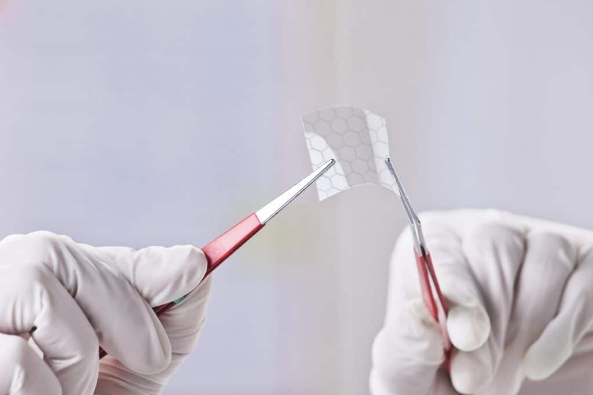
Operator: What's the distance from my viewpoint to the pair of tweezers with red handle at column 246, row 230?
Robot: 28.4 centimeters
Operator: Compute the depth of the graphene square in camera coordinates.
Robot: 31.0 centimeters
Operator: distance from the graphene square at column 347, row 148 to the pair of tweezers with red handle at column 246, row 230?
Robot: 5.2 centimeters
